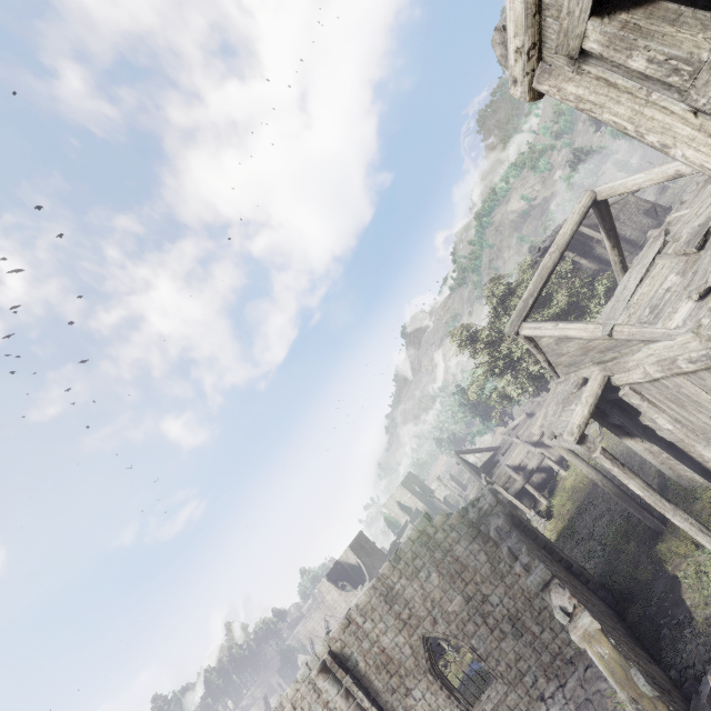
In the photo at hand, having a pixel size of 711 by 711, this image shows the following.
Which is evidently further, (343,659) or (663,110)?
(343,659)

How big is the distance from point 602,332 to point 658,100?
20.4ft

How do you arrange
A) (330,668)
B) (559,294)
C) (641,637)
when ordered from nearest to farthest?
(641,637) → (330,668) → (559,294)

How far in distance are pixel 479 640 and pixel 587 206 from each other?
1636 cm

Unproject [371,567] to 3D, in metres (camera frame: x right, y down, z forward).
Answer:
(1.93, 25.41, 42.69)

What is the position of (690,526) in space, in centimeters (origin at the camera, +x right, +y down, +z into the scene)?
(897, 456, 952)

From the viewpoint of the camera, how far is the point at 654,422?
10.8 meters

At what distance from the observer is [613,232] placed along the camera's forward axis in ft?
40.0

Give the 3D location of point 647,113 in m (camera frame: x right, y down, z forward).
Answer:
(2.77, -2.30, 3.38)

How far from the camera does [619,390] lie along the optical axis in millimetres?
11070

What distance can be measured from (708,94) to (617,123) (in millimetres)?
747

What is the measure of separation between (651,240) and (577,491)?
721 inches

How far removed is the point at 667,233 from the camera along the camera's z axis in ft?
27.5

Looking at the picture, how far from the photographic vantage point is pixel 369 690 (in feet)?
48.9

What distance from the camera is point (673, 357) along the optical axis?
293 inches

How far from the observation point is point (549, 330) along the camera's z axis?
33.2 ft

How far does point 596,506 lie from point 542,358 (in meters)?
12.0

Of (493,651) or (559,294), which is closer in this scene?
(493,651)

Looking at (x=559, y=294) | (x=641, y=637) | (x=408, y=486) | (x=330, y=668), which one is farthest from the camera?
(x=408, y=486)

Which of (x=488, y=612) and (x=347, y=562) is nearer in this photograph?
(x=488, y=612)

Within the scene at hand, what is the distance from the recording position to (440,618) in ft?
47.7

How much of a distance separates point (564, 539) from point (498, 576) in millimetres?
8574

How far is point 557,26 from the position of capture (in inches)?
130
